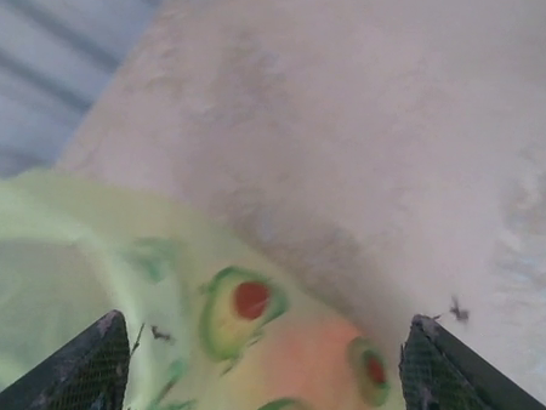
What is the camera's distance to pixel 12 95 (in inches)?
24.10

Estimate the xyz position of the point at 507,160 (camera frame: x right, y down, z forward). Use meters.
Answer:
(0.167, -0.032, 0.341)

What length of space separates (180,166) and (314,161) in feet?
0.518

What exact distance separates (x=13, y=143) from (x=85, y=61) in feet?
0.496

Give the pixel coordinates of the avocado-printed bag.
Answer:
(38, 266)

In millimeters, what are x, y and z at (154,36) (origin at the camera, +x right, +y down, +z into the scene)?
(-149, -212, 589)

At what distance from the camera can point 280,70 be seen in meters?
0.470

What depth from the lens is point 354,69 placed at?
0.426 m

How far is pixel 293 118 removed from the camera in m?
0.446

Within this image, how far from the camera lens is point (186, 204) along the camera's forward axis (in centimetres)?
48.5

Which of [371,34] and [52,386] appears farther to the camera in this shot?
[371,34]

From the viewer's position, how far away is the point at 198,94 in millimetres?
520

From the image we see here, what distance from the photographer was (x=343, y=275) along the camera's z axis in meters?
0.380

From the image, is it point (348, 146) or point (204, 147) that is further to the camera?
point (204, 147)

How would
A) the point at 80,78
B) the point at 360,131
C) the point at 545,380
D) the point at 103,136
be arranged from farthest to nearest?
the point at 80,78, the point at 103,136, the point at 360,131, the point at 545,380

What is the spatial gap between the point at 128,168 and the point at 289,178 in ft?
0.707

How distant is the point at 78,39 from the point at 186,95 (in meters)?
0.220

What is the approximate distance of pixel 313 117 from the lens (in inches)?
17.11
